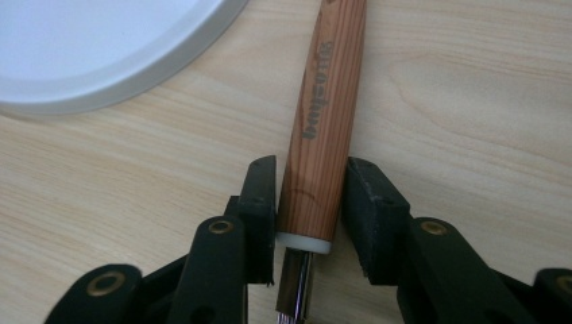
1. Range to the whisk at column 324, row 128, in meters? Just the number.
0.084
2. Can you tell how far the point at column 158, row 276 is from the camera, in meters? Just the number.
0.063
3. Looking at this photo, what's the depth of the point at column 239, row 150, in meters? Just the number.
0.124
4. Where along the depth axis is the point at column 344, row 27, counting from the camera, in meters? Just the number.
0.090
